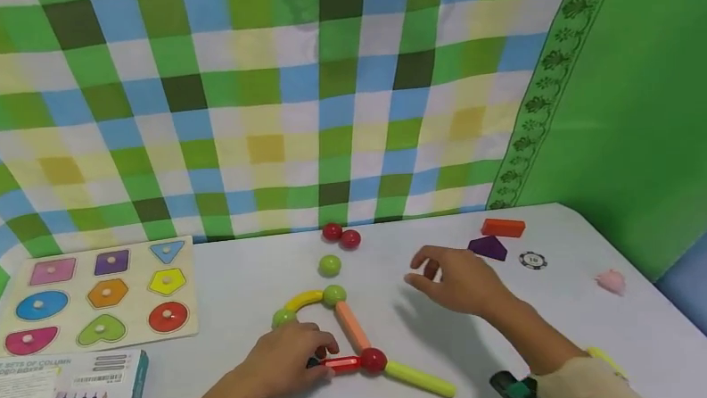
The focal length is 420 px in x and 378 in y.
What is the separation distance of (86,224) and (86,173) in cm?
11.8

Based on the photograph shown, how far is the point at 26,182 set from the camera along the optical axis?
0.561 meters

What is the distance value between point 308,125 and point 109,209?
365 millimetres

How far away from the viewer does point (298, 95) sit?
0.566 m

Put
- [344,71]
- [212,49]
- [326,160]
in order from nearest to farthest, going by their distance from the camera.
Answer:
[212,49] → [344,71] → [326,160]

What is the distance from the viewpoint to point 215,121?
57.8 centimetres

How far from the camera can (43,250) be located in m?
0.637

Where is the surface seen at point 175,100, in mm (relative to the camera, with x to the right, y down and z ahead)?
(-240, -150, 548)

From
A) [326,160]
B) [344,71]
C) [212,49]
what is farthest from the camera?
[326,160]

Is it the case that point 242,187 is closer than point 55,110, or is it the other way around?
point 55,110

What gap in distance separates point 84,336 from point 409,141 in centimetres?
58.4

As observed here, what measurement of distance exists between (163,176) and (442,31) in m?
0.448

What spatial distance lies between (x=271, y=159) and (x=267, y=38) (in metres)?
0.194

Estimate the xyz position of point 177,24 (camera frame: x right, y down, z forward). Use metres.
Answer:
(-0.207, -0.228, 0.484)

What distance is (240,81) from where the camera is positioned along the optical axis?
54.1 cm

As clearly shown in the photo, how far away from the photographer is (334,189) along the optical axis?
2.325ft

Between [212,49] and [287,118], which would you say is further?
[287,118]

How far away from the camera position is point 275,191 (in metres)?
0.687

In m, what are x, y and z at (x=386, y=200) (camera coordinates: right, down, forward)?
(0.055, 0.003, 0.753)

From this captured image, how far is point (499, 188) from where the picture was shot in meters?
0.809

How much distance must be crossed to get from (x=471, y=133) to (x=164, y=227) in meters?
0.533

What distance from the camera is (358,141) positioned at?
658 millimetres

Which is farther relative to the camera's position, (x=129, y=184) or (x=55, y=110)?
(x=129, y=184)
